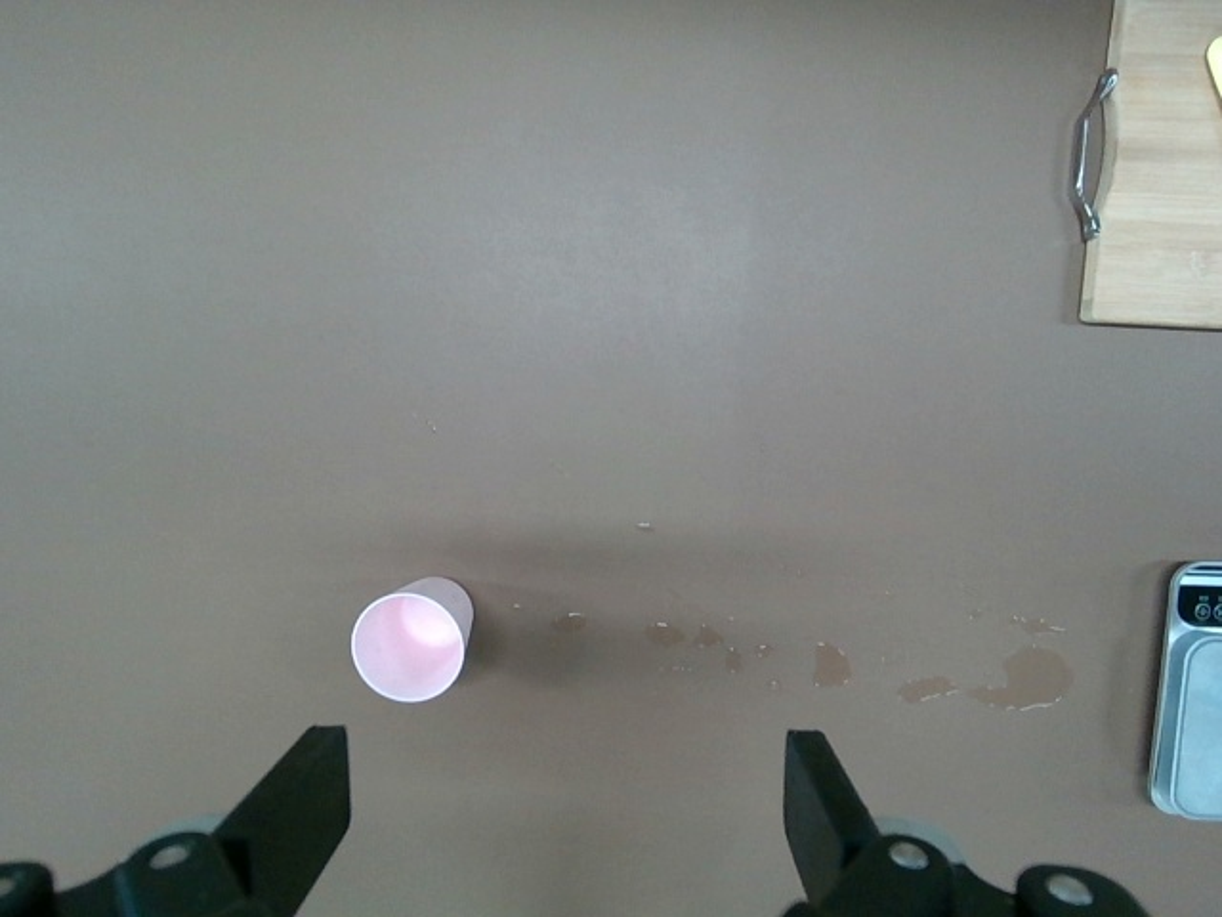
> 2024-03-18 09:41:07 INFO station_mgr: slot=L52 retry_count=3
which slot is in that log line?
The slot is L52.
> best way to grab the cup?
Close the jaws gently around its sides and keep it upright, since it may be light and easy to tip or squash.
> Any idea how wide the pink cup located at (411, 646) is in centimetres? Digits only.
8.4
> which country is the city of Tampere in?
Finland
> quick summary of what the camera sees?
A gripper's two dark jaws face a grey-brown surface with a pink cup, some spilled liquid, part of a wooden board with a metal handle, and part of a silver device with a dark control panel.
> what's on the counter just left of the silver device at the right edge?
A small puddle of clear liquid is on the counter next to it.
